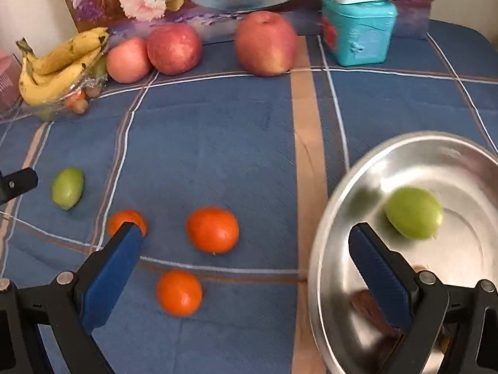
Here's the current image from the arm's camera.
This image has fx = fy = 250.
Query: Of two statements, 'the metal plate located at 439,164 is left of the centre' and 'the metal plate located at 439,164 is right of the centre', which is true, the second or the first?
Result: the second
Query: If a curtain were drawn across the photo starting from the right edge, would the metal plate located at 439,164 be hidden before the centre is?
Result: yes
